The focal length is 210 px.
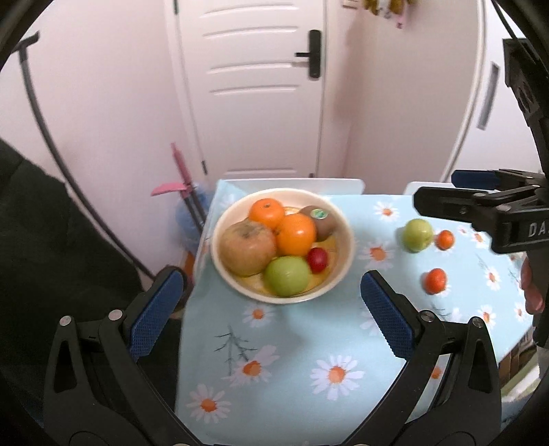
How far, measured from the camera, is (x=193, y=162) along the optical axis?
129.7 centimetres

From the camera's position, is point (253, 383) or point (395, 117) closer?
point (253, 383)

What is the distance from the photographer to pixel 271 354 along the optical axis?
20.6cm

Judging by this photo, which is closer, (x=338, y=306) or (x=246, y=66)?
(x=338, y=306)

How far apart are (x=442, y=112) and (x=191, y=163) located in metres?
1.327

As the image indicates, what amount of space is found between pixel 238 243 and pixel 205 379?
0.177 m

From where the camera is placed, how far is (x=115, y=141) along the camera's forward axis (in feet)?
1.849

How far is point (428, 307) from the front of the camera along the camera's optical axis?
223mm

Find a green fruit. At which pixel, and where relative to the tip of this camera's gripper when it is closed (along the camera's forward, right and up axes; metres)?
[417, 236], offset (0.140, 0.222, -0.006)

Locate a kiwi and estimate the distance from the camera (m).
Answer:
(319, 217), 0.300 m

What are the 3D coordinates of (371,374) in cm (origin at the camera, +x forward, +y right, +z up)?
(17.4, 11.8, -19.7)

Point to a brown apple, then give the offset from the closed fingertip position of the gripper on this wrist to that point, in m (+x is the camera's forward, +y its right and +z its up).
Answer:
(247, 247), offset (0.108, -0.030, -0.009)

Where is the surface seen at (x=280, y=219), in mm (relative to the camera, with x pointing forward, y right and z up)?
(308, 10, -13)

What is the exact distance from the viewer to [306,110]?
109.0cm

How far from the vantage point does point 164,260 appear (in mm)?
927

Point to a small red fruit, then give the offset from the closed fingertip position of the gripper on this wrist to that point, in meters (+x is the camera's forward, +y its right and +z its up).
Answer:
(318, 259), offset (0.137, 0.059, -0.030)

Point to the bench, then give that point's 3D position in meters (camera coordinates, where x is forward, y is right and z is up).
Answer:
(291,360), at (0.200, 0.021, -0.175)

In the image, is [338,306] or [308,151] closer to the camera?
[338,306]

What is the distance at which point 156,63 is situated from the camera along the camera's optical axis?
71.3cm

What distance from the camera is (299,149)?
4.185 ft

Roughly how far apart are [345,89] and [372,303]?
3.897ft

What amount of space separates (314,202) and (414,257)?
0.199 m

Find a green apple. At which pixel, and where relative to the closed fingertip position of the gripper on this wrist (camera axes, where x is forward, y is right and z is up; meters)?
[288,276], offset (0.098, 0.017, -0.040)
